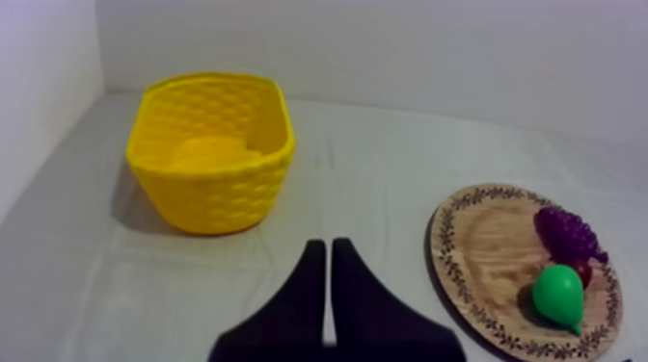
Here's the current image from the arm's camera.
Between the spot at (x=621, y=168) and the spot at (x=249, y=19), the lens is nearest to the spot at (x=249, y=19).
Measured point to point, the plain white wall at (x=386, y=48) and the banana at (x=207, y=152) are 38.0cm apart.
Looking at the plain white wall at (x=386, y=48) and the spot at (x=59, y=113), what sits nearer the lens is the spot at (x=59, y=113).
The scene depth at the banana at (x=207, y=152) is 54.1cm.
